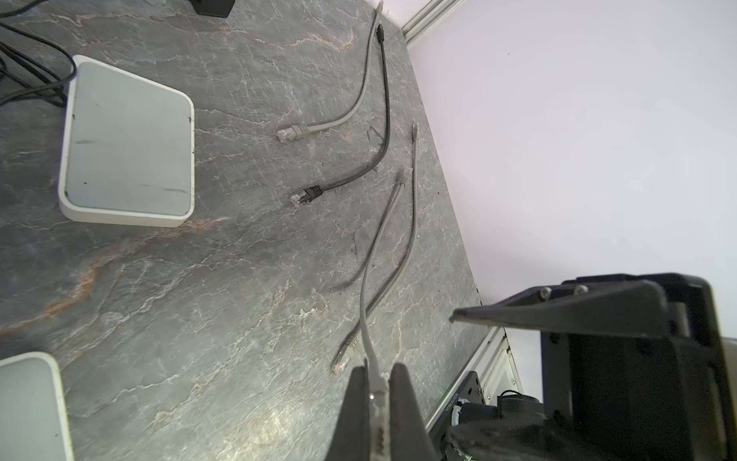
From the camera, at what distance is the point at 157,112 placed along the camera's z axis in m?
0.21

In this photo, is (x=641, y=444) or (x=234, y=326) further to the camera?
(x=234, y=326)

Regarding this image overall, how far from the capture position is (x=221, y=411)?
21.2 centimetres

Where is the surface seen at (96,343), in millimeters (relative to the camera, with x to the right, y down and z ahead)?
(-172, 66, 174)

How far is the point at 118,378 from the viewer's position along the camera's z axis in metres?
0.18

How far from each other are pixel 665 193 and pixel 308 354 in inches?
25.66

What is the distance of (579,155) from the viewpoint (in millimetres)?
538

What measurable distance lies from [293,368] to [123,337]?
133 mm

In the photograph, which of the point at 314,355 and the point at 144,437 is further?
the point at 314,355

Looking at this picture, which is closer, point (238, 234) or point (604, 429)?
point (604, 429)

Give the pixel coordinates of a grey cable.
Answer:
[364, 309]

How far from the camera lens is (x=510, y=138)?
60.4 centimetres

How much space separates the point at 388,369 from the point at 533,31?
0.67m

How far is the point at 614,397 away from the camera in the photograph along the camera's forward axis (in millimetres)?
125

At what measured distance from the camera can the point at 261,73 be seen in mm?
318

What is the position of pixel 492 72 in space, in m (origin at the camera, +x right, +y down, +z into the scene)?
(0.283, -0.337, 0.610)

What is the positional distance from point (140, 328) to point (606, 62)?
0.77m

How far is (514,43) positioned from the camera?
57.9cm
